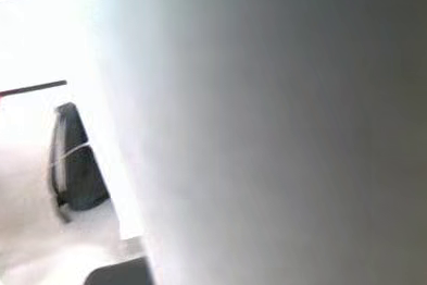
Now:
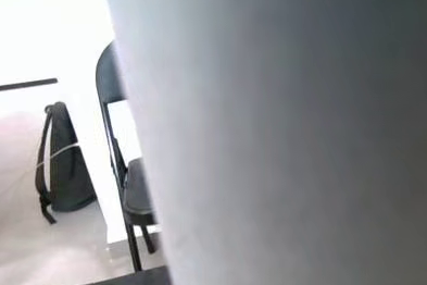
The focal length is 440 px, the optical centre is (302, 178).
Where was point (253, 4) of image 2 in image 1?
out of view
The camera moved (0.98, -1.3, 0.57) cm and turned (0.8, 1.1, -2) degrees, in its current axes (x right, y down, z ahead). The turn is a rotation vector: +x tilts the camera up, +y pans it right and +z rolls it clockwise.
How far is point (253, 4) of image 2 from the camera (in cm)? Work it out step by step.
In image 1: out of view, so can't triangulate
Depth ≈ 4.1 cm
